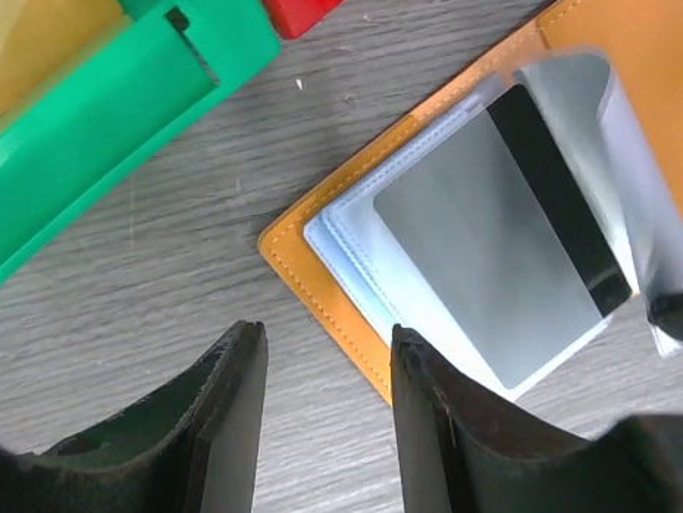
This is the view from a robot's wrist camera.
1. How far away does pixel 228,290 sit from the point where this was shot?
16.8 centimeters
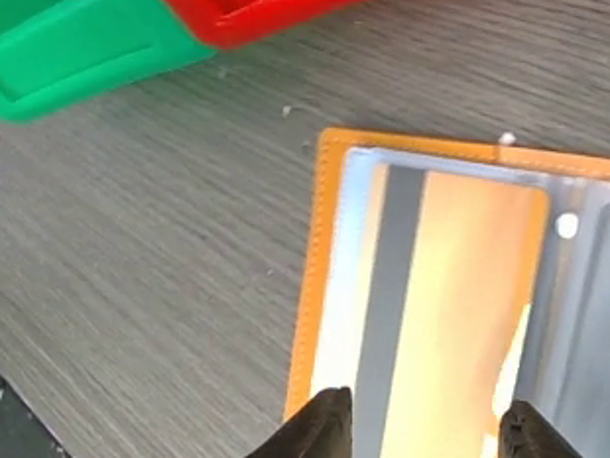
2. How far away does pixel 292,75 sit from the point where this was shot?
24.4 centimeters
